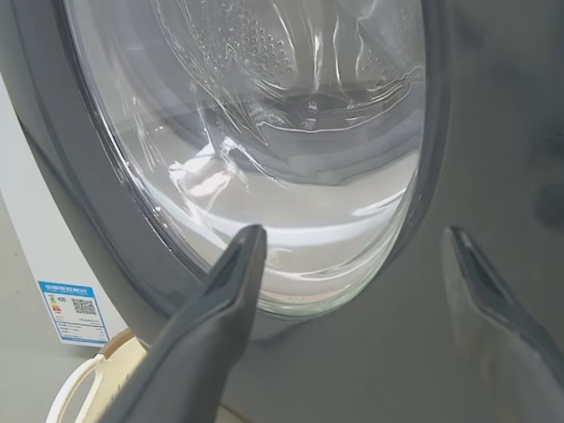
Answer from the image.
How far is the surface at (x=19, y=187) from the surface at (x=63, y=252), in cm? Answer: It comes to 8.6 cm.
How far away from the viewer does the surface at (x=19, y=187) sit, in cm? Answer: I'd say 49.6 cm.
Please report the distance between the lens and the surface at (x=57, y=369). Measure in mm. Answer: I'd say 647 mm.
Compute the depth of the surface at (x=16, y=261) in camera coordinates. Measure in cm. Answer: Its depth is about 81.5 cm.
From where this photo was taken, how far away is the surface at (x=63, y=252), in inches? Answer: Around 21.3 in.
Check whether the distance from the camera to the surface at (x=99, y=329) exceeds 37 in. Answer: Nope
